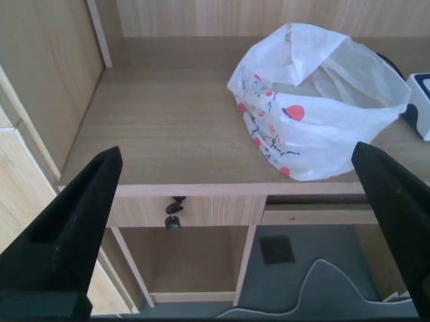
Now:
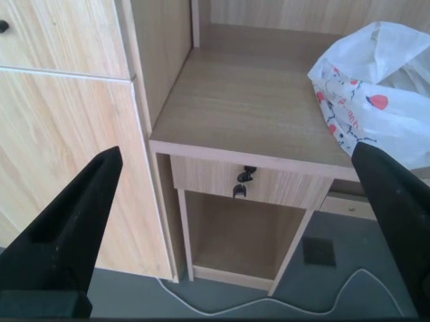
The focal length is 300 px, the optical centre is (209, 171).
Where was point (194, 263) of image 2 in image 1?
[150, 291]
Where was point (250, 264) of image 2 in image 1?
[209, 280]
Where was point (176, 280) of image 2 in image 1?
[135, 311]
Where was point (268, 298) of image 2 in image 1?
[234, 309]
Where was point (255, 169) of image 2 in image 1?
[184, 198]
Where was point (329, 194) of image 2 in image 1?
[268, 208]
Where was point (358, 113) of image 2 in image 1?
[277, 126]
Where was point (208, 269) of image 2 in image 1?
[167, 293]
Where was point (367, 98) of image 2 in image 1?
[284, 109]
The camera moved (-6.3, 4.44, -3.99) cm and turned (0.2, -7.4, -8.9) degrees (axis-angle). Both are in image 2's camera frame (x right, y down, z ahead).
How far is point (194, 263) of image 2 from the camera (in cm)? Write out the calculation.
Same point in image 1: (150, 291)
Lens distortion: small
Corrected for the turn = (150, 291) rotated by (-0.2, 7.4, 8.9) degrees = (172, 282)
Shift in x = 172 - 194 = -22 px
Pixels from centre = 172 - 209 = -37 px
Depth = (focal length * move right - pixels from centre * move ahead) / shift = (300 * (-6.3) - (-37) * (-3.99)) / (-22) = (-1890 - 147.63) / (-22) = -2037.63 / (-22) = 92.6 cm
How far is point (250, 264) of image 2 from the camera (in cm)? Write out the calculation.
Same point in image 1: (209, 280)
Lens distortion: small
Corrected for the turn = (209, 280) rotated by (-0.2, 7.4, 8.9) degrees = (231, 283)
Shift in x = 231 - 250 = -19 px
Pixels from centre = 231 - 209 = 22 px
Depth = (focal length * move right - pixels from centre * move ahead) / shift = (300 * (-6.3) - 22 * (-3.99)) / (-19) = (-1890 - (-87.78)) / (-19) = -1802.22 / (-19) = 94.9 cm
